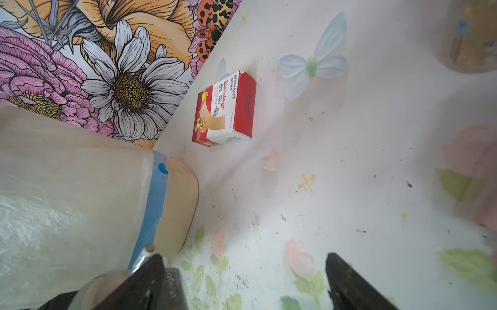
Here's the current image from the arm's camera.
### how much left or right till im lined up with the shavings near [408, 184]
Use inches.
right by 6.0

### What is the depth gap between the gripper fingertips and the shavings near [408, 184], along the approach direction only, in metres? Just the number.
0.074

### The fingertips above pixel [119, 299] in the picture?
yes

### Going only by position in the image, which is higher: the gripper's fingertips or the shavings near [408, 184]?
the shavings near [408, 184]

